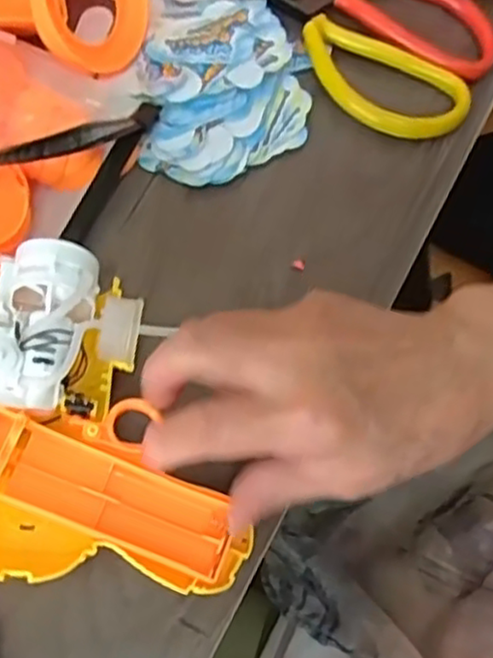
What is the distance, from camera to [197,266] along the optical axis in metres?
0.343

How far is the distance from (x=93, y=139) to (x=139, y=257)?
0.178 ft

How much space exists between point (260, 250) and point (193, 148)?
60 mm

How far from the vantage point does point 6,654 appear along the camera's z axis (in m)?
0.258

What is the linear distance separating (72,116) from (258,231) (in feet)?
0.326

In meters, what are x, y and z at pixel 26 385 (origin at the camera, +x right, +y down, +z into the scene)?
(-0.090, 0.025, 0.273)

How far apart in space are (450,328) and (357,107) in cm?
15.7

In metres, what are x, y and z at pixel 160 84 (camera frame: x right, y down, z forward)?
(-0.043, -0.112, 0.361)

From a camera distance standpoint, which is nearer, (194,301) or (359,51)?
(194,301)

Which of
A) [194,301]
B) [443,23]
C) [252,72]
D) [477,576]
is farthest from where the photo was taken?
[443,23]

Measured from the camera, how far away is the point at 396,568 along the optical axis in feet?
1.052

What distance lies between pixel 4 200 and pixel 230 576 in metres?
0.198

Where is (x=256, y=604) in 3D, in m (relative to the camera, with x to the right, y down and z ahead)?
(0.006, 0.178, 0.411)

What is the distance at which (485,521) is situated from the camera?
0.308 metres

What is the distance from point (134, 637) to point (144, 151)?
0.234 m

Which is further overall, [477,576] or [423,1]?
[423,1]

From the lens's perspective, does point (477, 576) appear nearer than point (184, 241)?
Yes

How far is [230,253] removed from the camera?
0.346 meters

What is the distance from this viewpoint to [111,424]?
0.277 metres

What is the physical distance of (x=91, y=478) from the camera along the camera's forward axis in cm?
27.6

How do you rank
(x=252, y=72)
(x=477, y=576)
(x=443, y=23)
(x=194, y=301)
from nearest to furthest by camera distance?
1. (x=477, y=576)
2. (x=194, y=301)
3. (x=252, y=72)
4. (x=443, y=23)

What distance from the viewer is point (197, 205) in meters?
0.355

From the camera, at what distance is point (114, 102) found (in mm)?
357
